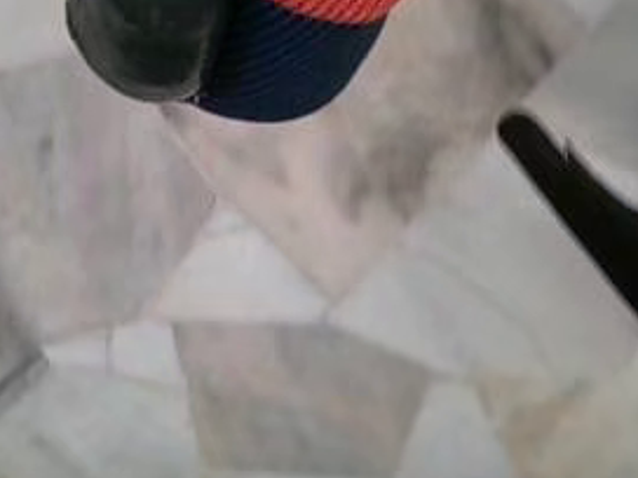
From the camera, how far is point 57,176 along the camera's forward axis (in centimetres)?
84.8

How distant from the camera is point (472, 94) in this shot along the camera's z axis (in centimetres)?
82.5

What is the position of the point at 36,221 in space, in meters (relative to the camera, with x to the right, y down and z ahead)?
(-0.268, -0.017, 0.877)

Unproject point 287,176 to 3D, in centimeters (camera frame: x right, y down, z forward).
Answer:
(-3.0, -5.8, 86.5)

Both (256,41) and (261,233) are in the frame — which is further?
(261,233)

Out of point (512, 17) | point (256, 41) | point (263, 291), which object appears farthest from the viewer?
point (263, 291)

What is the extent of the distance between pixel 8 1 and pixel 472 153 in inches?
16.71

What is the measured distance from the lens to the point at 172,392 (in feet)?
3.393

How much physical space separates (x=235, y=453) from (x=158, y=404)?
0.118 metres

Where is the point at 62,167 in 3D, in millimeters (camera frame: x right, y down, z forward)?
(-234, -66, 843)

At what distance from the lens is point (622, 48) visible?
31.75 inches

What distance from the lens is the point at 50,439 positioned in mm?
1071

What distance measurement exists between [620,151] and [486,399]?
32.8 centimetres

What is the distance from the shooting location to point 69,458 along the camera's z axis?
1.094 metres

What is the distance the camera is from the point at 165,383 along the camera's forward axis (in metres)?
1.023

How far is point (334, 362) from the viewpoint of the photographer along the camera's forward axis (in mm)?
1017

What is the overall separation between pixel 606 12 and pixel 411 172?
212mm

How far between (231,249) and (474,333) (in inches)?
10.65

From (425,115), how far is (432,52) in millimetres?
62

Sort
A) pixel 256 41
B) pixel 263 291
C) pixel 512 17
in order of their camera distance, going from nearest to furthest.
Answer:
pixel 256 41 → pixel 512 17 → pixel 263 291

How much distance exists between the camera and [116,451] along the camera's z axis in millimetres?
1089
